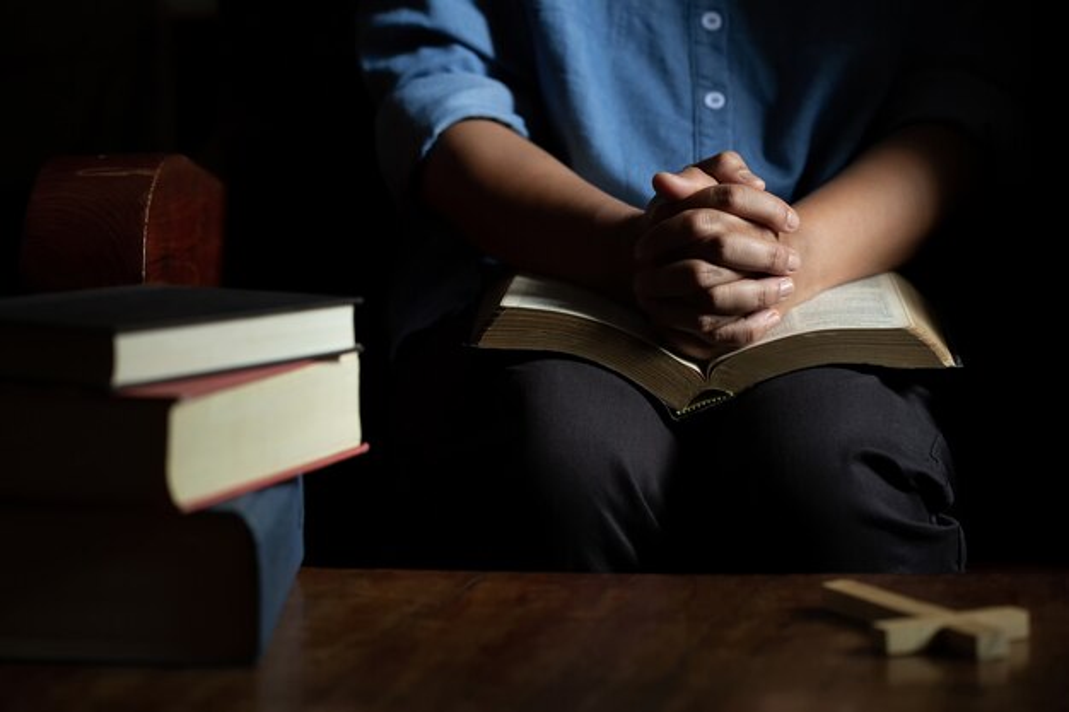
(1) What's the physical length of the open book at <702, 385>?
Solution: 0.30 m
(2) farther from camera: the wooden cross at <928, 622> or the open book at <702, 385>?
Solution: The open book
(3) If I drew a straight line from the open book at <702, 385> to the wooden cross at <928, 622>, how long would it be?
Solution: 0.36 m
